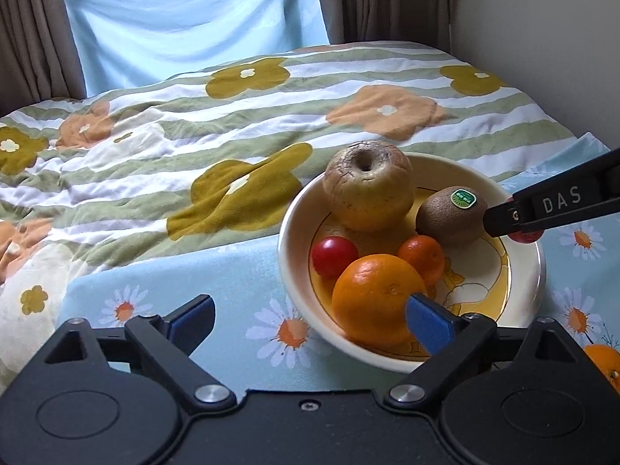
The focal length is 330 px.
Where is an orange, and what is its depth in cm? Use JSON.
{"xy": [377, 300], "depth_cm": 17.7}
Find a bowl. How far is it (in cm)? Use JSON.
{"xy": [532, 271], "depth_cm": 19.8}
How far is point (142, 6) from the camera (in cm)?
104.1
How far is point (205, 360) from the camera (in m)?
0.209
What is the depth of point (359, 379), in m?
0.193
